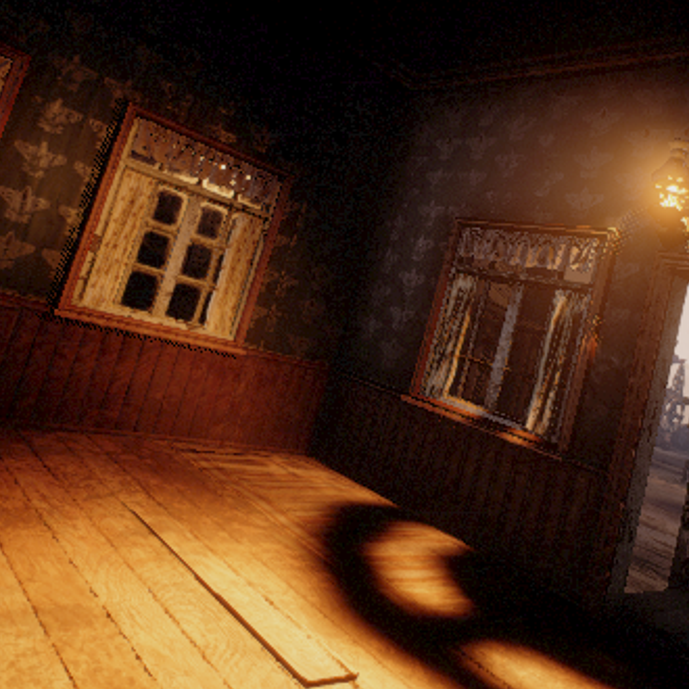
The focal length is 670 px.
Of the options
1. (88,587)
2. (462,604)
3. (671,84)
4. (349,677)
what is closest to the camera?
(349,677)

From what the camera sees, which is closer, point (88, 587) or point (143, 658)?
point (143, 658)

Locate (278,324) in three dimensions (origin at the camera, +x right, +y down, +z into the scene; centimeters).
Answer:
(-58, -23, 623)

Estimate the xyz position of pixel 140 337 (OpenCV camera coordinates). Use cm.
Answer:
(-157, -11, 543)

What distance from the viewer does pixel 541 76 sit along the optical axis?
5269 mm

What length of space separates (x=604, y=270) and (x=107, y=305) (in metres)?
3.65

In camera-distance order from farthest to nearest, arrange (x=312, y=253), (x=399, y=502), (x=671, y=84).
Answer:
(x=312, y=253), (x=399, y=502), (x=671, y=84)

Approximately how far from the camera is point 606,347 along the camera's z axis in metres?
4.57

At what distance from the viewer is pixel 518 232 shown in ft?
17.1

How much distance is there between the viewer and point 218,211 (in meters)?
23.3

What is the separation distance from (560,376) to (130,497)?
2896 millimetres

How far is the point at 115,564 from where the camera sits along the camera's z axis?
10.8 feet

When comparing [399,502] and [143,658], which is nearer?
[143,658]

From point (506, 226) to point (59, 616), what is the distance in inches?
157

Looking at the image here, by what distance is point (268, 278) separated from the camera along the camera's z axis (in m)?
6.05

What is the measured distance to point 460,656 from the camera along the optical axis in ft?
10.9

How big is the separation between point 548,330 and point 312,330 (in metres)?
2.39

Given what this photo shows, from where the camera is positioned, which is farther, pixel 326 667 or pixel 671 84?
pixel 671 84

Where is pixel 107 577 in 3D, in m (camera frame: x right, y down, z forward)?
(-1.00, 0.95, 3.16)

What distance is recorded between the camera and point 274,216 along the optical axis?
19.2ft

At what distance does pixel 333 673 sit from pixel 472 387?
67.0ft

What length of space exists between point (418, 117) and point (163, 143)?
2651 millimetres

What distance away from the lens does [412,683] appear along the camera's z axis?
9.68ft
